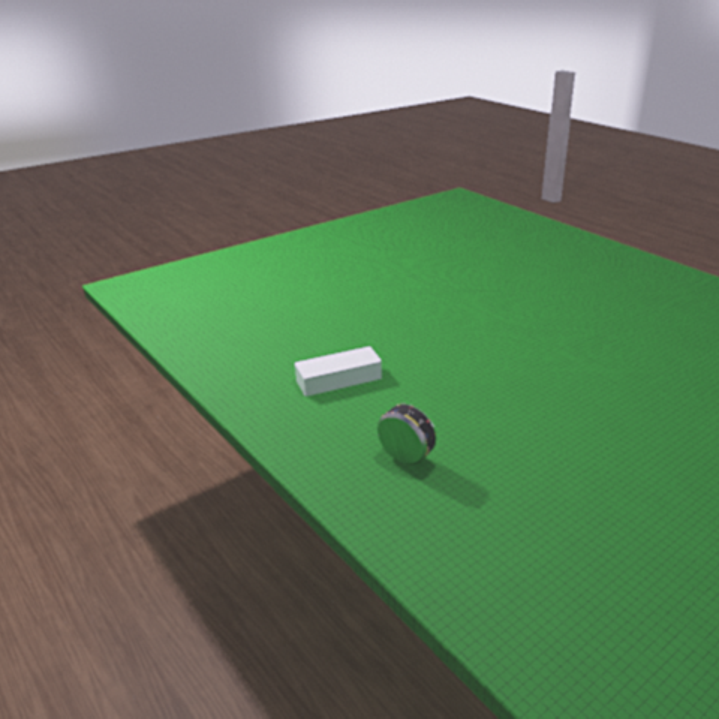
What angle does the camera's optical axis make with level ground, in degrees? Approx. 31°.
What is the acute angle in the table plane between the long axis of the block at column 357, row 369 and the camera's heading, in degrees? Approx. 71°.
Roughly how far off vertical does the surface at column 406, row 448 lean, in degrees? Approx. 0°.
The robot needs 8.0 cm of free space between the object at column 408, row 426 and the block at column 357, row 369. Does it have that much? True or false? True.
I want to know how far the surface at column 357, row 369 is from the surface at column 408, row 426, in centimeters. Approx. 24.0 cm.
